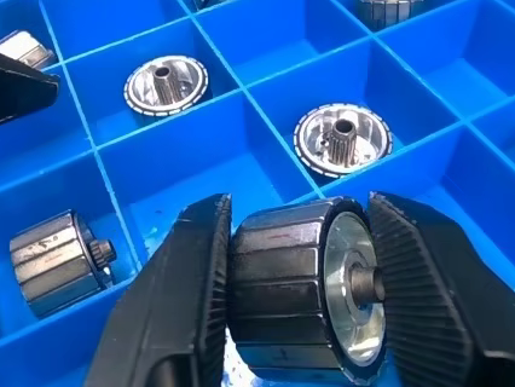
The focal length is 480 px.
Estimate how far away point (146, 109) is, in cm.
18.7
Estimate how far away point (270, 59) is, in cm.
22.7
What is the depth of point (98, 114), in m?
0.205
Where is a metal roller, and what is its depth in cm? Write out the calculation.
Position in the image: (306, 321)
Opposite edges: (307, 203), (307, 380)
Apparent span = 380 - 203 = 177 px
Actual span ~ 3.3 cm
Distance = focal length * actual span / apparent span = 480 * 3.3 / 177 = 8.9 cm
